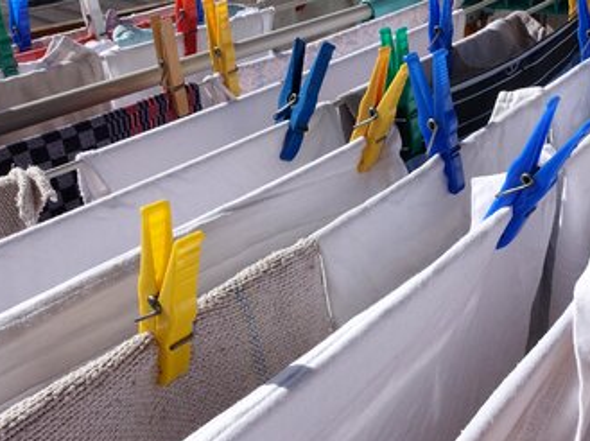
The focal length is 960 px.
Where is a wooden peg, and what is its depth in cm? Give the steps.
Position in the image: (169, 65)
Edges: (156, 15), (182, 117)
Size in the image = √((182 − 156)² + (117 − 15)²) = 105 px
Real size ≈ 6.7 cm
Depth = focal length × real size / size in the image = 960 × 6.7 / 105 = 61.3 cm
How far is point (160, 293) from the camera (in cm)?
38.3
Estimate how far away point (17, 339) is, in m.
0.404
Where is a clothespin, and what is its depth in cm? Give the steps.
Position in the image: (167, 289)
Edges: (164, 201), (173, 380)
Size in the image = √((173 − 164)² + (380 − 201)²) = 179 px
Real size ≈ 7.2 cm
Depth = focal length × real size / size in the image = 960 × 7.2 / 179 = 38.6 cm
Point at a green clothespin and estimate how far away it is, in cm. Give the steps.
Position in the image: (406, 97)
Edges: (388, 27), (413, 156)
Size in the image = √((413 − 388)² + (156 − 27)²) = 131 px
Real size ≈ 7.7 cm
Depth = focal length × real size / size in the image = 960 × 7.7 / 131 = 56.4 cm
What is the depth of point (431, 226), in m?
0.514
